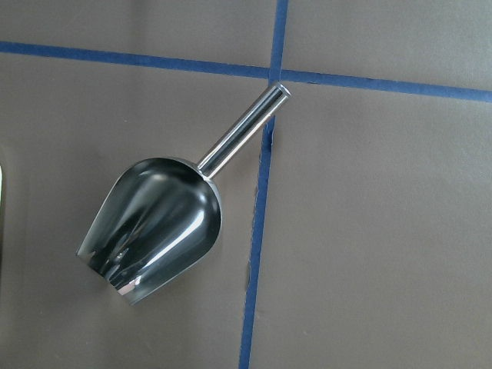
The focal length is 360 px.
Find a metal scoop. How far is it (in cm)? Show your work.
Position in the image: (157, 222)
Opposite edges: (102, 275), (287, 90)
Size in the image = √((287 − 102)² + (275 − 90)²) = 262 px
Physical size ≈ 23.4 cm
Distance from the camera = focal length × physical size ÷ size in the image = 360 × 23.4 ÷ 262 = 32.2 cm
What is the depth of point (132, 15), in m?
0.324
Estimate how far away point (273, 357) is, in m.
0.351
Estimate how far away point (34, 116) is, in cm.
33.1
